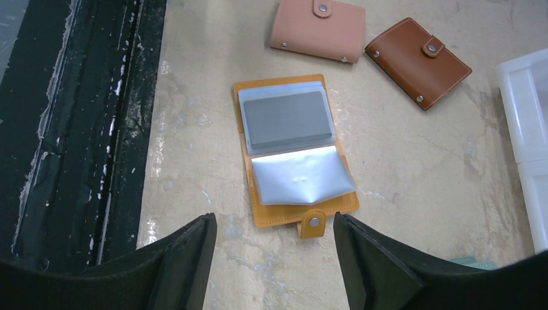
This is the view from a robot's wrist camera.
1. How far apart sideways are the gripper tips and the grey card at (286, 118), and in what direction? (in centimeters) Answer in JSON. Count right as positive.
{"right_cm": 1.2}
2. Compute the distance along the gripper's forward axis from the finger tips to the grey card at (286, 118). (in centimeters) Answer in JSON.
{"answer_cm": 16.2}
